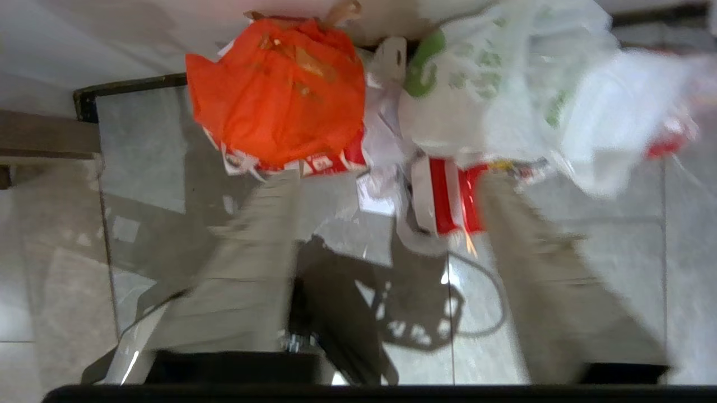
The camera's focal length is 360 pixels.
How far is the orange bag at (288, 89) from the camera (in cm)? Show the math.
True size ≈ 23.9 cm
Endpoints: (193, 107), (363, 75)
Size in the image = √((363 - 193)² + (107 - 75)²) = 173 px
Depth = focal length · true size / size in the image = 360 · 23.9 / 173 = 49.7 cm
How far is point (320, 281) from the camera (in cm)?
80.5
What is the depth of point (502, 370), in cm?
74.9
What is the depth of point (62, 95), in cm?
80.4
